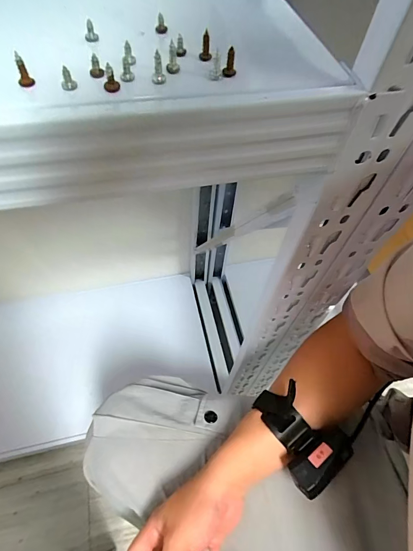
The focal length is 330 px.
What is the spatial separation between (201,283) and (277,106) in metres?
0.907

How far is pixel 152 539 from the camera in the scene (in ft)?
1.137

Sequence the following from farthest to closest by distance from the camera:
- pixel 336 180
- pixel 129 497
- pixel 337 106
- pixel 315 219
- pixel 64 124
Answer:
1. pixel 129 497
2. pixel 315 219
3. pixel 336 180
4. pixel 337 106
5. pixel 64 124

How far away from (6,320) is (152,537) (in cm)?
81.4

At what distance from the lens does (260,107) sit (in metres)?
0.162

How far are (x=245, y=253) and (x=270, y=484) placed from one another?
745 millimetres

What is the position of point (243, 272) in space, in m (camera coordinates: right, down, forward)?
(0.119, -0.009, 1.074)

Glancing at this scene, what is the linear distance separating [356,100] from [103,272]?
0.925 metres

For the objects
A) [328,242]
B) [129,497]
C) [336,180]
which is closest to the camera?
[336,180]

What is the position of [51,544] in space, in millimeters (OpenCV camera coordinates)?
(-366, 634, 783)

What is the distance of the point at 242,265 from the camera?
3.501ft

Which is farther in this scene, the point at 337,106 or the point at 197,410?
the point at 197,410

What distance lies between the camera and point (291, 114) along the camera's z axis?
0.558ft

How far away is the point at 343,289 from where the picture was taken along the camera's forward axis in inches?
15.12

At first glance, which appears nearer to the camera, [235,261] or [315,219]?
[315,219]

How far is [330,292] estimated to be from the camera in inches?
15.26

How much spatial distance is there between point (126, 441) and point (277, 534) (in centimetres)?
19.8

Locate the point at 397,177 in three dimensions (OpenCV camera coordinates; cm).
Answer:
(13.5, -6.9, 23.5)

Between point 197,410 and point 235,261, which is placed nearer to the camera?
point 197,410

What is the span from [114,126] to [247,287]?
0.953 m

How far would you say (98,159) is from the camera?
0.168 m

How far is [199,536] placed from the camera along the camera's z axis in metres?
0.315

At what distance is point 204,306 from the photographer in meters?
1.066
